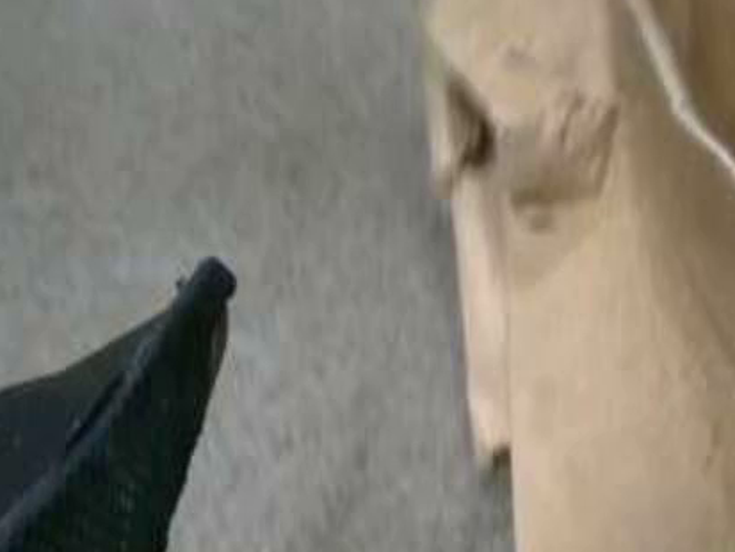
Prompt: Where along the depth axis is the surface at (x=11, y=447), counting from the camera?
A. 0.092m B. 0.162m
Response: A. 0.092m

Prompt: Work out which of the surface at (x=376, y=63) and the surface at (x=515, y=72) is closer to the camera.
A. the surface at (x=515, y=72) B. the surface at (x=376, y=63)
Response: A. the surface at (x=515, y=72)

Prompt: Which is at a greater distance from the camera, the surface at (x=299, y=438) or the surface at (x=372, y=22)?
A. the surface at (x=372, y=22) B. the surface at (x=299, y=438)
Response: A. the surface at (x=372, y=22)

Prompt: Quick one: depth of the surface at (x=31, y=91)?
A. 0.264m B. 0.519m
Response: A. 0.264m

Prompt: Estimate the camera's range to the surface at (x=180, y=104).
A. 0.255m B. 0.782m C. 0.446m
Response: A. 0.255m

Prompt: How long would a straight line from the surface at (x=11, y=447) to the surface at (x=31, y=91) be?
A. 0.119m B. 0.297m C. 0.188m
Response: C. 0.188m

